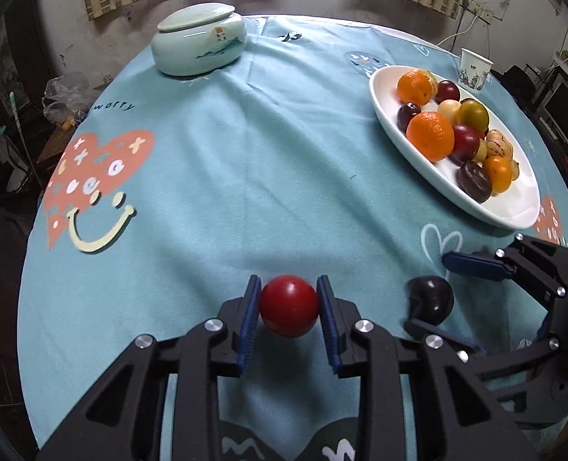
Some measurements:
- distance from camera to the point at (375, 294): 141 mm
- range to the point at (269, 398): 110 mm
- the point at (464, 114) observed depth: 167 mm
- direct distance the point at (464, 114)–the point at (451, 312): 194 mm
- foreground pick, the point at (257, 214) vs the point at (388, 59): the point at (257, 214)
